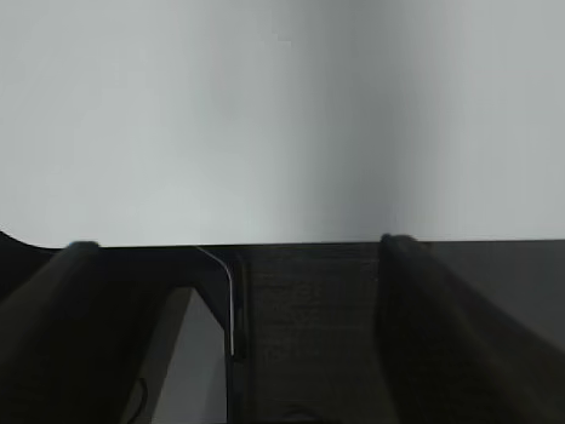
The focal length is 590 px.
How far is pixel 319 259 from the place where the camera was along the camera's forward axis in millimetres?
1130

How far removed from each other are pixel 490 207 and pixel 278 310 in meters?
0.846

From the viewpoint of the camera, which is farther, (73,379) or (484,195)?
(484,195)

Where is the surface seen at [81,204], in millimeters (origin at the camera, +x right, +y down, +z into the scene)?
(-110, -4, 322)

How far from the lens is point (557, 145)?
0.326 metres

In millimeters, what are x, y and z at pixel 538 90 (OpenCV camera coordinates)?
(135, -65, 320)

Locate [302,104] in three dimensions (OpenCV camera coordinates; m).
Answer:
(0.011, -0.058, 0.316)

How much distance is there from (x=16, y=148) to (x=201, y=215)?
0.350 ft

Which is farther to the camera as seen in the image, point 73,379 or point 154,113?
point 154,113

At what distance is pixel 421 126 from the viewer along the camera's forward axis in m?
0.321

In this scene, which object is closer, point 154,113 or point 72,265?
point 72,265

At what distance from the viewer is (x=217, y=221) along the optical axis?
0.327m

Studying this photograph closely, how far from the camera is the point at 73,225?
32.4 centimetres

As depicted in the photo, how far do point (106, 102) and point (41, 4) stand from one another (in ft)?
0.199

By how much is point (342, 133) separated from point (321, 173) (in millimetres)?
24

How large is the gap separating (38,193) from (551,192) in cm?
27.7

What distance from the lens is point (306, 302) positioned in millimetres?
1147

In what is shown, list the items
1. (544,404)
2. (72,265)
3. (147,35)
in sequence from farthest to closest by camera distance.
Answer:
(147,35) → (72,265) → (544,404)

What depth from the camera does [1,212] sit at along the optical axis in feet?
1.051

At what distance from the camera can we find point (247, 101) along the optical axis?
31.5 centimetres

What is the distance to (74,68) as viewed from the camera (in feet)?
1.009

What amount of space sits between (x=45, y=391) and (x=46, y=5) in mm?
265

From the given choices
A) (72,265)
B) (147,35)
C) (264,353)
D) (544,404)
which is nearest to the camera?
(544,404)
